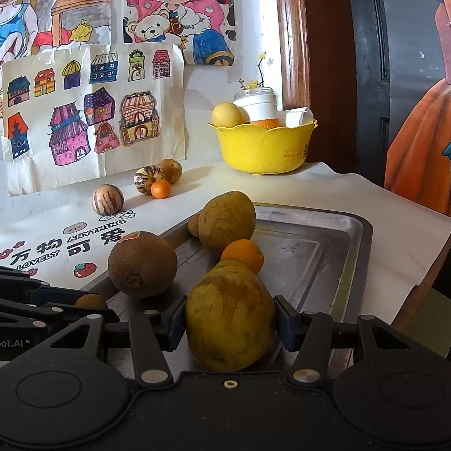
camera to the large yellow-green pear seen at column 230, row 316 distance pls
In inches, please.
4.2 in from the camera.

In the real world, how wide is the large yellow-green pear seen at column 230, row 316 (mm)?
Close to 46 mm.

